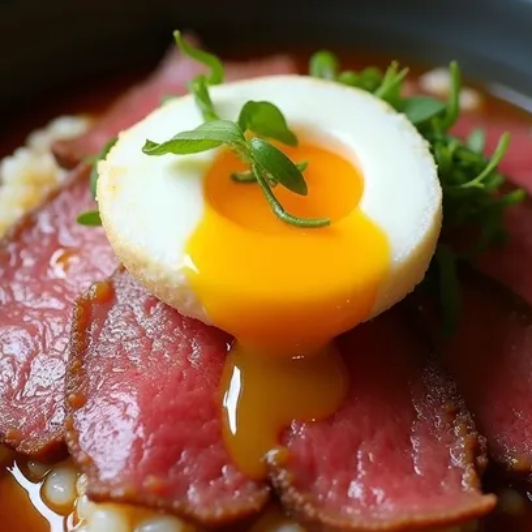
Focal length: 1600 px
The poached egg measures 5.7 cm across.
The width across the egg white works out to 6.1 cm.
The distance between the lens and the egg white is 30.1 cm.
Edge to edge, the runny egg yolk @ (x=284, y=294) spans 3.2 cm.
